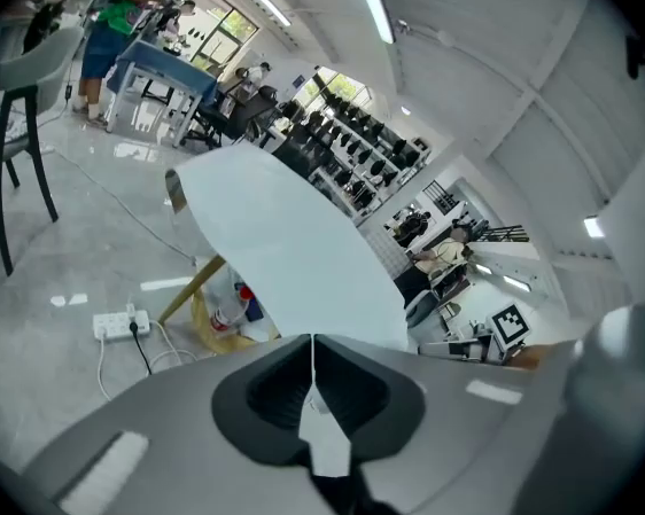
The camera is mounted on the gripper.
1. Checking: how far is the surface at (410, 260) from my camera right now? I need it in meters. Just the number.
1.930
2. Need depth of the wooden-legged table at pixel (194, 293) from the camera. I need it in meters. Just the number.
0.496
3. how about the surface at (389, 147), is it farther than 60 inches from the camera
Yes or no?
Yes.
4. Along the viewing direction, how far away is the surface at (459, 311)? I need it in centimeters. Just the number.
483.0
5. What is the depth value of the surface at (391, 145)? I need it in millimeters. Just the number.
2267
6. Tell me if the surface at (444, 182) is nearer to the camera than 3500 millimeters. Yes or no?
No.
